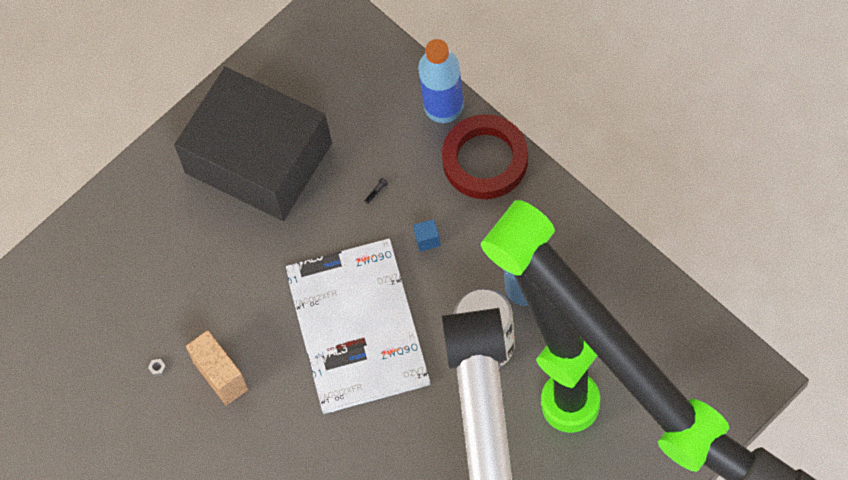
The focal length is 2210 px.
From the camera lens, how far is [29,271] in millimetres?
2945

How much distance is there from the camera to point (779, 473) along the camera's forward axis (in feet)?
8.164

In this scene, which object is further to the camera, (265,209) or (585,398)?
(265,209)

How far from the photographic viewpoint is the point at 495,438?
2119 millimetres

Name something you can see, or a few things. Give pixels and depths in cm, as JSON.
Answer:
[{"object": "bottle", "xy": [441, 82], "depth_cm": 288.8}]

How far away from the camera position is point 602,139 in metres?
3.955

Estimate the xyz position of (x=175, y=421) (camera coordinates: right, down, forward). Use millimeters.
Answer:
(-320, 234, 2848)

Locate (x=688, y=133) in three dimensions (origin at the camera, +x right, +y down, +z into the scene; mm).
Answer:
(473, -190, 3949)

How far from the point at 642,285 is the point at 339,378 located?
41.3cm

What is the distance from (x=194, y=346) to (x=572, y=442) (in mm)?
496

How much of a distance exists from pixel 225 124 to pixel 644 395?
746 millimetres

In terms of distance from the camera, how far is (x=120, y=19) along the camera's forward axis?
4.116 meters

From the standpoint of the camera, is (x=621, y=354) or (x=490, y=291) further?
(x=490, y=291)

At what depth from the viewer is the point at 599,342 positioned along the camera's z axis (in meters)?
2.451

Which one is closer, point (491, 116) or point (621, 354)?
point (621, 354)

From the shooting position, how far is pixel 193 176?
297.9 centimetres

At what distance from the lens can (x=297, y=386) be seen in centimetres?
285.6

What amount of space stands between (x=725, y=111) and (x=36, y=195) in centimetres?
124.8
